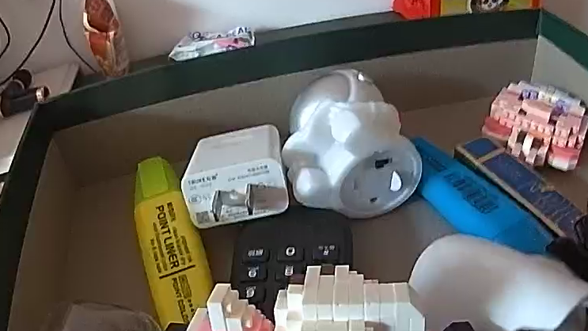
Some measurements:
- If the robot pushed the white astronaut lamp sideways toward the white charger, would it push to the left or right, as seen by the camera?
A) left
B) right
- A) left
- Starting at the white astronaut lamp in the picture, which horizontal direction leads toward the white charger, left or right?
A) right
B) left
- B) left
